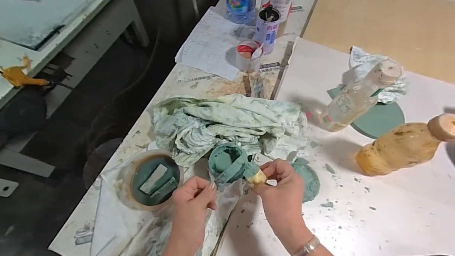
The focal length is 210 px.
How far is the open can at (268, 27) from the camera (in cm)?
61.6
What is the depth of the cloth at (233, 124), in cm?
47.6
